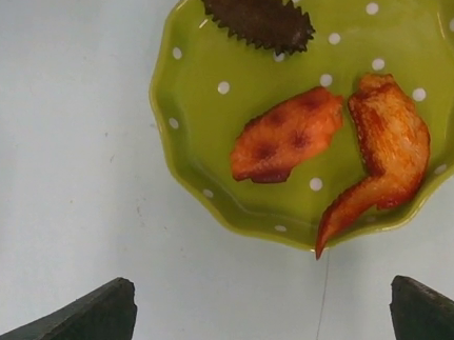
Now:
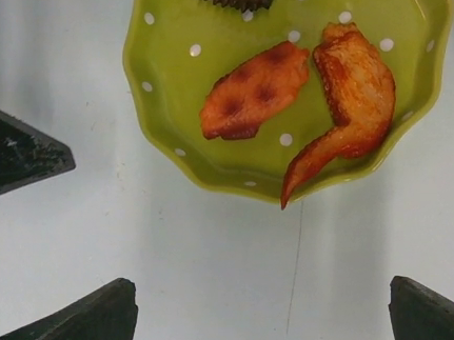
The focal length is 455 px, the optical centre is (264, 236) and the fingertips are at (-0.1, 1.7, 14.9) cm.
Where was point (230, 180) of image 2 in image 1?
[260, 224]
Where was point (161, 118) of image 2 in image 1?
[188, 156]
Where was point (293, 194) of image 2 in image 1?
[327, 243]
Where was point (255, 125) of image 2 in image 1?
[287, 170]
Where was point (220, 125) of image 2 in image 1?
[251, 169]
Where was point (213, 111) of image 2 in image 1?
[244, 154]
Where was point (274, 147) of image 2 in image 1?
[304, 192]
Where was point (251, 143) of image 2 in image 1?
[281, 187]
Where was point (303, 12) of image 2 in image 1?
[336, 56]
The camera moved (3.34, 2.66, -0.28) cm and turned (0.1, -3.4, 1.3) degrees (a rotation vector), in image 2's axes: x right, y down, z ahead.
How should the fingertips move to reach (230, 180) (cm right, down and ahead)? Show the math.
In image 1: (260, 224)
Lens distortion: small
With the camera's turn undone = (260, 224) rotated by (-0.1, 3.4, -1.3) degrees = (287, 225)
Shift in x = 287 - 230 = 57 px
Pixels from centre = 287 - 264 = 23 px
Depth = (focal length · move right - pixels from centre · move ahead) / shift = (455 · 3.34 - 23 · (-0.28)) / 57 = (1519.7 - (-6.44)) / 57 = 1526.14 / 57 = 26.8 cm
Right of the camera = (x - centre x) · depth / focal length = (230 - 264) · 26.8 / 455 = -2.0 cm
Down from the camera = (y - centre y) · depth / focal length = (180 - 236) · 26.8 / 455 = -3.3 cm
From the fingertips = (right, down, depth) - fingertips = (-2.0, -3.3, 26.8) - (-0.1, 1.7, 14.9) = (-1.9, -5.0, 11.9) cm
Would the fingertips close on that exact spot? no
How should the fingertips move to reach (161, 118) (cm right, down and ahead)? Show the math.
In image 1: (188, 156)
Lens distortion: small
With the camera's turn undone = (188, 156) rotated by (-0.1, 3.4, -1.3) degrees = (214, 159)
Shift in x = 214 - 161 = 53 px
Pixels from centre = 214 - 264 = -50 px
Depth = (focal length · move right - pixels from centre · move ahead) / shift = (455 · 3.34 - (-50) · (-0.28)) / 53 = (1519.7 - 14) / 53 = 1505.7 / 53 = 28.4 cm
Right of the camera = (x - centre x) · depth / focal length = (161 - 264) · 28.4 / 455 = -6.4 cm
Down from the camera = (y - centre y) · depth / focal length = (118 - 236) · 28.4 / 455 = -7.4 cm
From the fingertips = (right, down, depth) - fingertips = (-6.4, -7.4, 28.4) - (-0.1, 1.7, 14.9) = (-6.3, -9.1, 13.5) cm
Would the fingertips close on that exact spot? no
